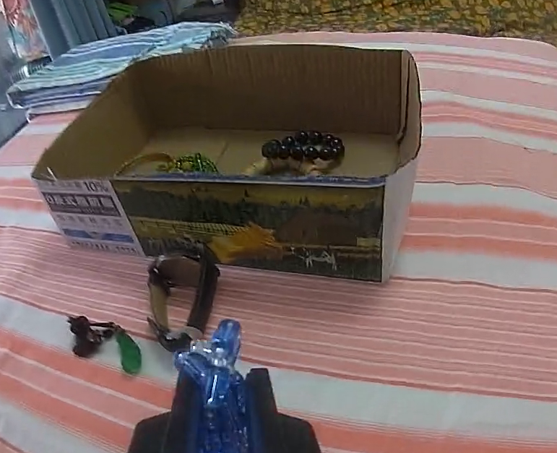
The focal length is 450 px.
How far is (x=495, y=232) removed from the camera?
31.4 cm

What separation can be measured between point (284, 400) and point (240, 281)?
0.100 m

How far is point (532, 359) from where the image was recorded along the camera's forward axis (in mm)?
230

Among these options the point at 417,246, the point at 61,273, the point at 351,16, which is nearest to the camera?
the point at 417,246

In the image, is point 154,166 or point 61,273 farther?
point 154,166

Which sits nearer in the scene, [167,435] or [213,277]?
[167,435]

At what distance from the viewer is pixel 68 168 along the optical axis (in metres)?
0.369

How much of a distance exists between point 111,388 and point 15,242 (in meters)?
0.219

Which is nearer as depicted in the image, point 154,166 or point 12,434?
point 12,434

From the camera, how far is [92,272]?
336mm

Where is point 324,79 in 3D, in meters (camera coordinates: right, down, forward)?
(0.046, -0.140, 0.405)

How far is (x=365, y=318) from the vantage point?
27.3 centimetres

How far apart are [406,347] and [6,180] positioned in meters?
0.496

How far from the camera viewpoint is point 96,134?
1.335 ft

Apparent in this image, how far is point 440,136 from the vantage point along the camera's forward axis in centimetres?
41.9

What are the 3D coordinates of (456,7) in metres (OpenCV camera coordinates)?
(0.812, -0.974, 1.696)

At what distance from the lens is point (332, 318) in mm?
276

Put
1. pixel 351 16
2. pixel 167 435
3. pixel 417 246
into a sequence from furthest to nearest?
pixel 351 16 > pixel 417 246 > pixel 167 435

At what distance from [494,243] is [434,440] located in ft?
0.528

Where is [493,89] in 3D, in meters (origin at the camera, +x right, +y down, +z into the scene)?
(0.275, -0.174, 0.497)

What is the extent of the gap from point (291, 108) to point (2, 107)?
252.4 centimetres

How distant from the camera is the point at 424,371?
9.38 inches

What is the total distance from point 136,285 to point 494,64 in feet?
1.833
